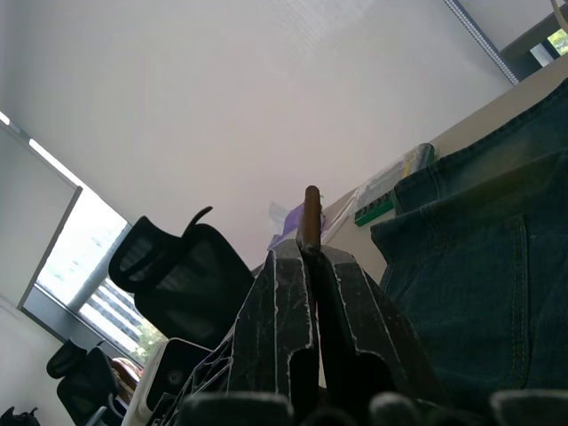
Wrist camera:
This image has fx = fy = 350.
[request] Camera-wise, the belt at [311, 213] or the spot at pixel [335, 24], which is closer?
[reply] the belt at [311, 213]
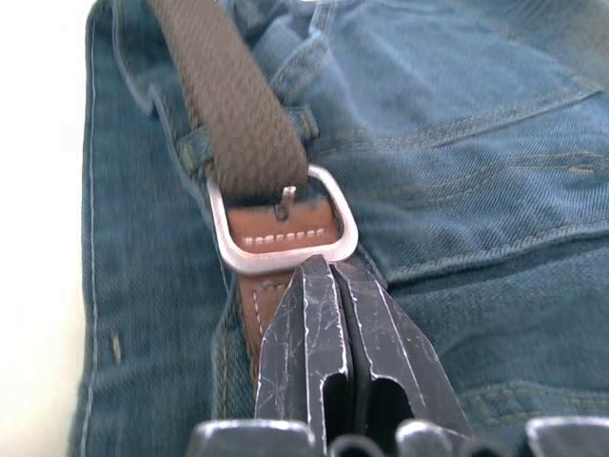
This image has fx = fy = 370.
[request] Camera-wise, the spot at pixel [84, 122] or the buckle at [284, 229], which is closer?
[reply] the buckle at [284, 229]
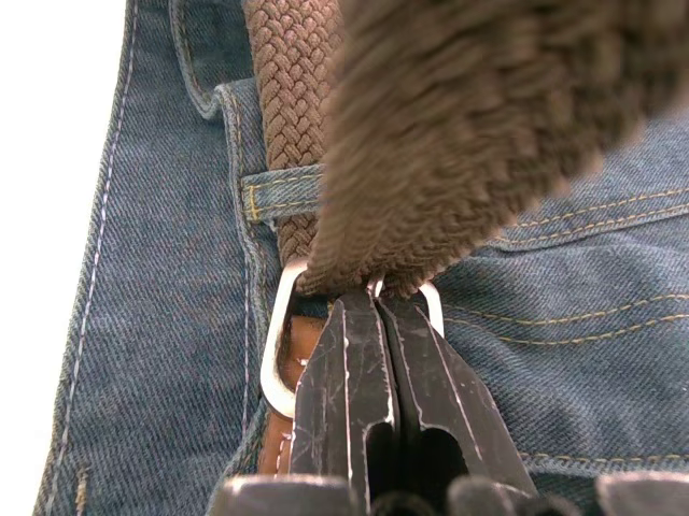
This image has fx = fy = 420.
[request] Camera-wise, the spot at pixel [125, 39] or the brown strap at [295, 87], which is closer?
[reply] the brown strap at [295, 87]
